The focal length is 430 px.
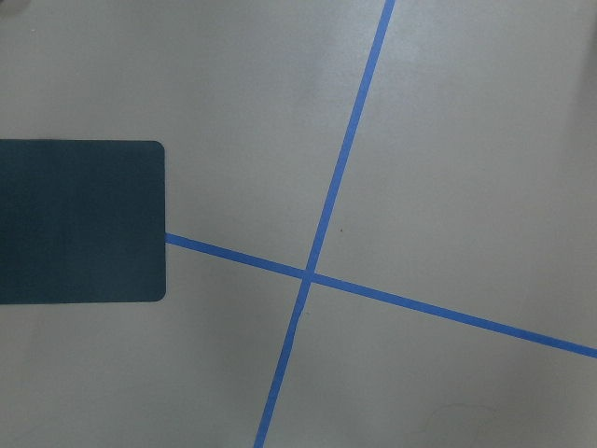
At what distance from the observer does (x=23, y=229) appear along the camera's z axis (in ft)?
1.410

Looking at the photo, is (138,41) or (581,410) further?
(581,410)

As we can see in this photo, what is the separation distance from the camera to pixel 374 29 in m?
0.460

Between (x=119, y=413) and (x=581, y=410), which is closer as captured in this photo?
(x=119, y=413)

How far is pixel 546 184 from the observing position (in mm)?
483

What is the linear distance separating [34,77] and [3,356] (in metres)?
0.281

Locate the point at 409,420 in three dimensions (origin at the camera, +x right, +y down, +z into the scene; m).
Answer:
(0.123, 0.218, 0.474)

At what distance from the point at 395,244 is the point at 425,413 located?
0.191m

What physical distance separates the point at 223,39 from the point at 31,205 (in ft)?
0.844

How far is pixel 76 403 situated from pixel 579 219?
0.579 meters

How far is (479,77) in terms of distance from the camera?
1.550 feet

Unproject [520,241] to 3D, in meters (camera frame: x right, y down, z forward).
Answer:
(0.249, 0.021, 0.481)

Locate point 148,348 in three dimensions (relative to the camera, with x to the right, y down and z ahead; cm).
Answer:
(-15.5, 13.0, 44.4)

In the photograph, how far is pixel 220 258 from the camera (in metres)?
0.450

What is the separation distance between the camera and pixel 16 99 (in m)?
0.427

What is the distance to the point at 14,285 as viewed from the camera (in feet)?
1.410

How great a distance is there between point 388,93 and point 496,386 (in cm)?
34.8

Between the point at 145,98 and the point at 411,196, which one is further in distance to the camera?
the point at 411,196

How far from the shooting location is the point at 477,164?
0.474 meters

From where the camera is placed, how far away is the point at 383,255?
467 mm

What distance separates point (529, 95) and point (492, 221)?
14.7cm
